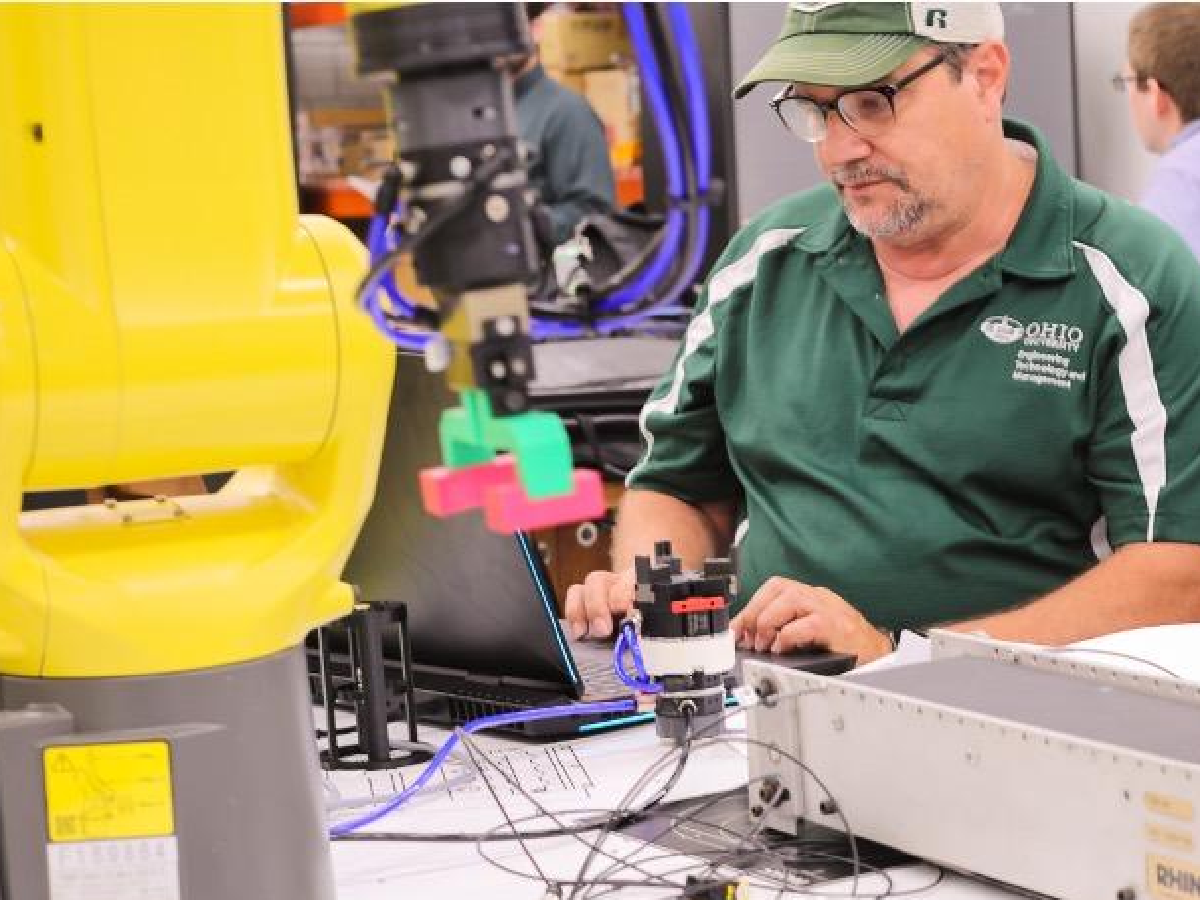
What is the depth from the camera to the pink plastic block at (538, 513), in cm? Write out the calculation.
Edge pixels: (483, 511), (605, 491)
Actual size across the line of sight ~ 7.2 cm
Size in the image = sqrt((605 - 483)**2 + (511 - 491)**2) = 124 px
Focal length ~ 4220 px
Distance from the camera = focal length * actual size / size in the image = 4220 * 7.2 / 124 = 245.0 cm
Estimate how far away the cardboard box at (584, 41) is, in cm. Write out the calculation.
Edge pixels: (537, 41), (628, 41)
Actual size across the line of sight ~ 11.9 cm
Size in the image = 628 - 537 = 91 px
Distance from the camera = focal length * actual size / size in the image = 4220 * 11.9 / 91 = 551.8 cm
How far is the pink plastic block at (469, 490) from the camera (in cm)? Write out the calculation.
Edge pixels: (421, 496), (519, 480)
Actual size across the line of sight ~ 5.8 cm
Size in the image = sqrt((519 - 421)**2 + (496 - 480)**2) = 99 px
Distance from the camera = focal length * actual size / size in the image = 4220 * 5.8 / 99 = 247.2 cm
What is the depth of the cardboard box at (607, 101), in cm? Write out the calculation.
Edge pixels: (619, 68), (619, 145)
Actual size across the line of sight ~ 10.0 cm
Size in the image = 145 - 68 = 77 px
Distance from the camera = focal length * actual size / size in the image = 4220 * 10.0 / 77 = 548.1 cm
